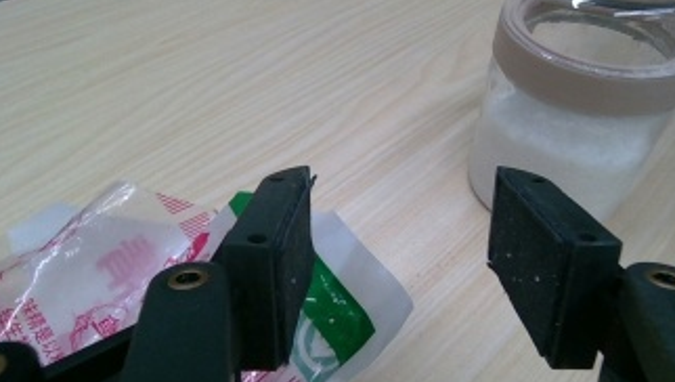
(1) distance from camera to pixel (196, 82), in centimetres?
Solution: 32.5 centimetres.
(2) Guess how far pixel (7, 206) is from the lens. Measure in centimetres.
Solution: It's 25.6 centimetres away.
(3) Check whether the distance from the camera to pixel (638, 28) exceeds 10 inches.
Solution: No
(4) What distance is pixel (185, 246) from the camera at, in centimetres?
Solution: Depth: 16.5 centimetres.
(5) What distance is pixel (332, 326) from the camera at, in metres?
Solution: 0.107 metres or so.
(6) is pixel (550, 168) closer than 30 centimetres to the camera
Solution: Yes
